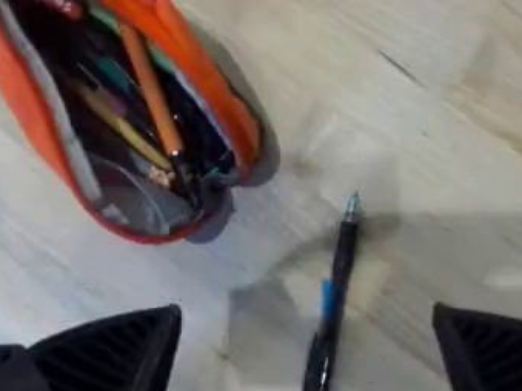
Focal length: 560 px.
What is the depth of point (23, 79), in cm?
27.7
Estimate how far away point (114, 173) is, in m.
0.294
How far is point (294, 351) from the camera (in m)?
0.359
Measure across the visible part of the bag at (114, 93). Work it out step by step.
Physical span ≈ 10.3 cm
Edge pixels: (37, 153), (195, 33)
Apparent span = sqrt((195 - 37)^2 + (153 - 33)^2) = 198 px
